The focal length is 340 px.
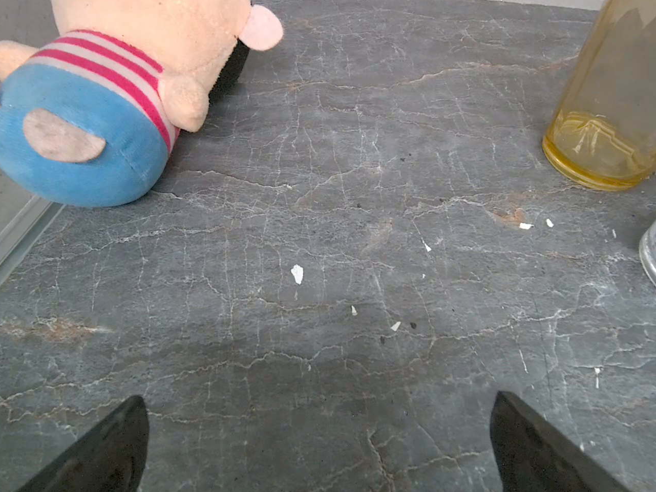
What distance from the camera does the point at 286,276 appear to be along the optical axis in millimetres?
179

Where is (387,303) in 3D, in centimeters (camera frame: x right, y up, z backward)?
(2.9, -2.6, -17.1)

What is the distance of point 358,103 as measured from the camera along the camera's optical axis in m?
0.25

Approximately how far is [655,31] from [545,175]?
3.13 inches

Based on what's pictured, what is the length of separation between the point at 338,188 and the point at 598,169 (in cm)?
15.3

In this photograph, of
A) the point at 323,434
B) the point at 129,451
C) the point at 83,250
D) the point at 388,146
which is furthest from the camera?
the point at 388,146

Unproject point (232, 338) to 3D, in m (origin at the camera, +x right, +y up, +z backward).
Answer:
(-0.045, -0.040, -0.163)

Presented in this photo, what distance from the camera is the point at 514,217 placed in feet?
0.65

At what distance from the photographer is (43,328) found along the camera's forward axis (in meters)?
0.17

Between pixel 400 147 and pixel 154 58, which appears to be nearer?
pixel 154 58

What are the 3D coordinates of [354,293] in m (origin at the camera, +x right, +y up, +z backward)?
(0.013, -0.022, -0.174)

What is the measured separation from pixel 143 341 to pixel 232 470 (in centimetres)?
6.8

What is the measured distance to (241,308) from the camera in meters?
0.17

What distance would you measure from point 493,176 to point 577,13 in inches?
9.65

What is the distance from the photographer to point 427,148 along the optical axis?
22.8 cm

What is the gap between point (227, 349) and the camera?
16.0 centimetres

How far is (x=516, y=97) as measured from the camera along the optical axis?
10.12 inches

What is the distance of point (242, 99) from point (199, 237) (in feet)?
0.39

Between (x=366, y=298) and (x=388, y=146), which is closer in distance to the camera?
(x=366, y=298)

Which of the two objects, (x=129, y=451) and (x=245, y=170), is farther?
(x=245, y=170)

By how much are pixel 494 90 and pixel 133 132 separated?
0.821 ft

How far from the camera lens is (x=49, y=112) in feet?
0.48

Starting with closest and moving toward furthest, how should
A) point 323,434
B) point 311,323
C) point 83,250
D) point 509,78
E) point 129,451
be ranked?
point 129,451, point 323,434, point 311,323, point 83,250, point 509,78
